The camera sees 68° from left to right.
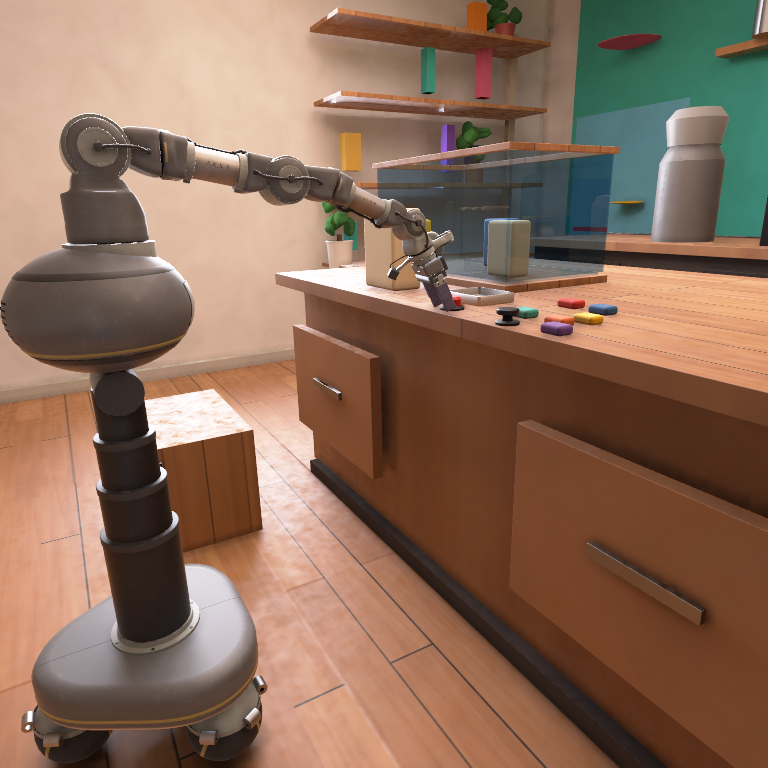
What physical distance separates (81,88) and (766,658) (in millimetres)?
4446

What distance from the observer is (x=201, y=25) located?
12.878 feet

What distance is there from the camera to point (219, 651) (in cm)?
125.9

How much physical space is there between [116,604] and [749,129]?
4.737 metres

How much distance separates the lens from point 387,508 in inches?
84.38

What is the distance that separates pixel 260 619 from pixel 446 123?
15.077 ft

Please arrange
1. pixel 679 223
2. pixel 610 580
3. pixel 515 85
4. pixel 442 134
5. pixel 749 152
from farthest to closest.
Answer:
pixel 515 85 → pixel 442 134 → pixel 749 152 → pixel 679 223 → pixel 610 580

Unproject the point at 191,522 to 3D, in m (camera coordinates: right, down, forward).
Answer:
(-0.701, 0.505, 2.071)

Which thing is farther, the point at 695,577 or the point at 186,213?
the point at 186,213

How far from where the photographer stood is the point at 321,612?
1.759 meters

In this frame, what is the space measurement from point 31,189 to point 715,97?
478.5cm

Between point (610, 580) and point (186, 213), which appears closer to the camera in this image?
point (610, 580)

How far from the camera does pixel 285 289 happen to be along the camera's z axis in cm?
469.0

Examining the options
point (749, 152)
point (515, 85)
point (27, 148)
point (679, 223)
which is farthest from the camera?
point (515, 85)

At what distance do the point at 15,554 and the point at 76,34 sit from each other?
3.262m

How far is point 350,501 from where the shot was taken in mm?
2343

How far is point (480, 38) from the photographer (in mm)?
4449

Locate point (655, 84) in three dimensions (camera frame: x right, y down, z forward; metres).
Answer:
(2.154, -2.376, 4.510)

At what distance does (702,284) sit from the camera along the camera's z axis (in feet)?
6.111

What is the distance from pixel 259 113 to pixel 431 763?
4.269m

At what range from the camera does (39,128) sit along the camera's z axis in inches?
142.44

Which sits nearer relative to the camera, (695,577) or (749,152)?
(695,577)

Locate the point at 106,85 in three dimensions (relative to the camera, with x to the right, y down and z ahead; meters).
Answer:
(-1.825, -1.963, 3.738)
